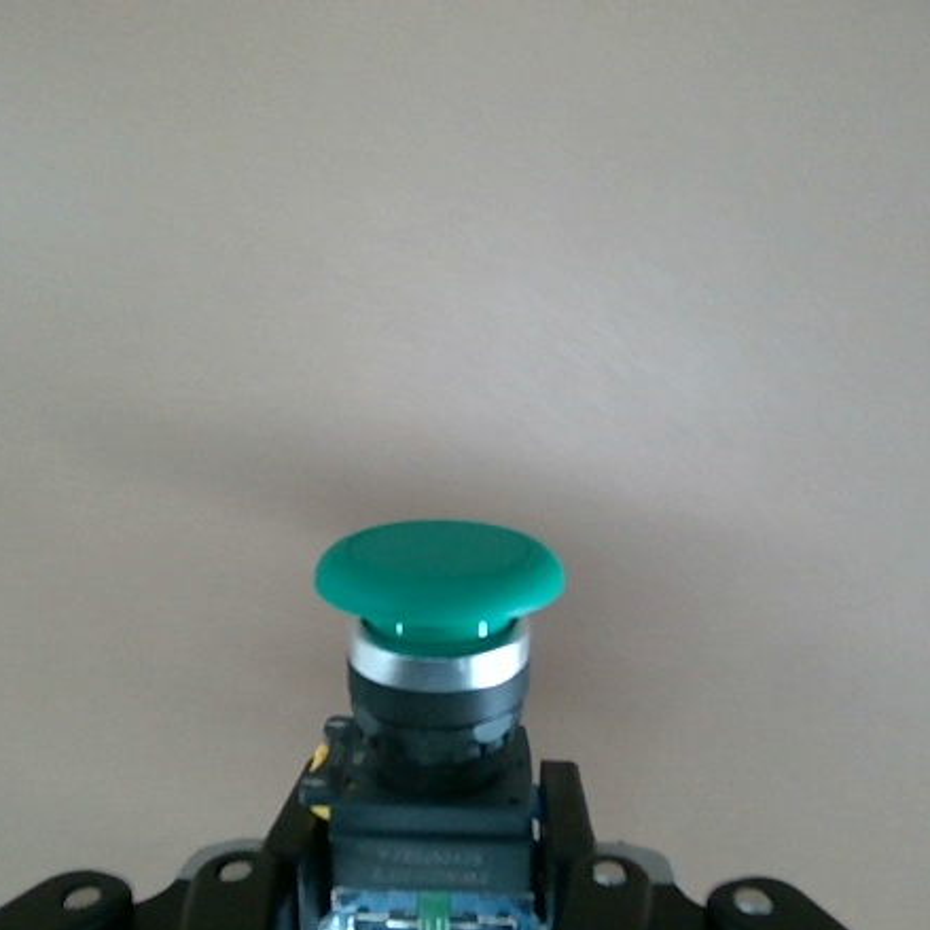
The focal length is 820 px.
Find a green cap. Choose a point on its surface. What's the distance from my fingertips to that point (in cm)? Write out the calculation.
Where the fingertips would meet: at (446, 810), depth: about 16.4 cm
Green cap: at (437, 583), depth: about 12.3 cm
Ahead = object depth - fingertip depth = 12.3 - 16.4 = -4.1 cm
Right of the fingertips: about 0.1 cm
Down from the fingertips: about -4.9 cm
Total distance = sqrt(ahead^2 + right^2 + down^2) = sqrt((-4.1)^2 + 0.1^2 + (-4.9)^2) = 6.4 cm
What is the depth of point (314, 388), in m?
0.353
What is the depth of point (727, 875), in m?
0.370
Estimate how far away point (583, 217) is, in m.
0.340
